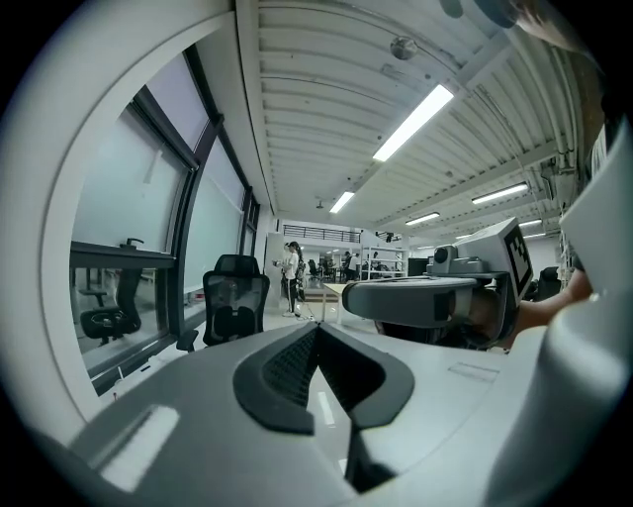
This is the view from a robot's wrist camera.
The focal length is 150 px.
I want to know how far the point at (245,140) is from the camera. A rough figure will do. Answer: It's about 158 centimetres away.
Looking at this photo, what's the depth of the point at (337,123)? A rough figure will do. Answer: It's 155 centimetres away.
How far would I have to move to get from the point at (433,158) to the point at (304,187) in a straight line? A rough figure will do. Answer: Approximately 265 centimetres.
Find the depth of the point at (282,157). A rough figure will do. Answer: Depth: 233 centimetres.
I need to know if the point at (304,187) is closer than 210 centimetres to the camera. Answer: No.
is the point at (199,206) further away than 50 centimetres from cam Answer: Yes.
